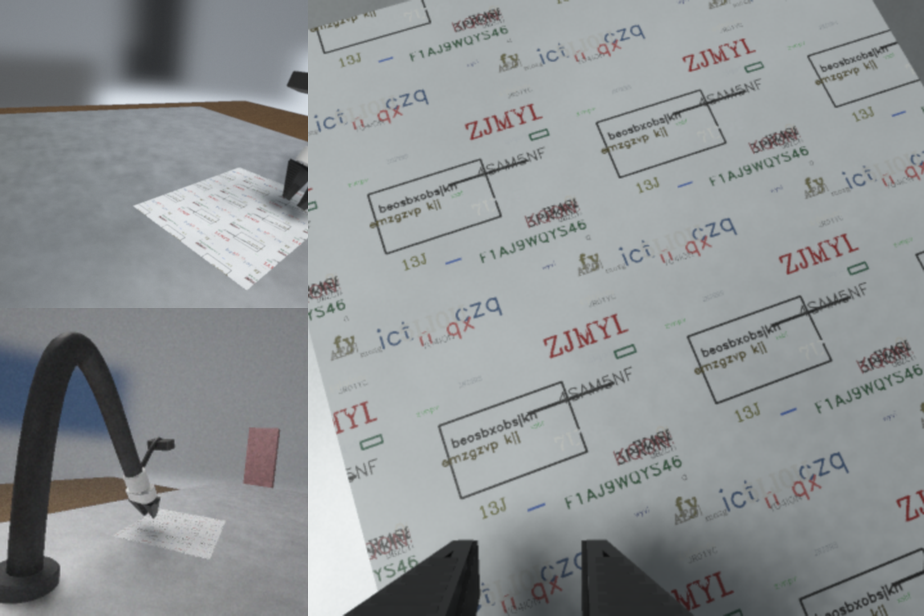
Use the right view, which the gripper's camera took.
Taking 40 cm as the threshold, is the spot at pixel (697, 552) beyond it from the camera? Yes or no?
no
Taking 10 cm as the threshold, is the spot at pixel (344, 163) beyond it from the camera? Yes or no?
yes
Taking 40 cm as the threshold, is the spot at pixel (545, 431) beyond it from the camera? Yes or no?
no
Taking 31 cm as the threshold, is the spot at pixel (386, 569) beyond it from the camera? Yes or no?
no
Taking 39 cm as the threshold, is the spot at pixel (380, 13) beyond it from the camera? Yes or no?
no
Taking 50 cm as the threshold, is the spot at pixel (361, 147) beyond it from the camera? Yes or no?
no
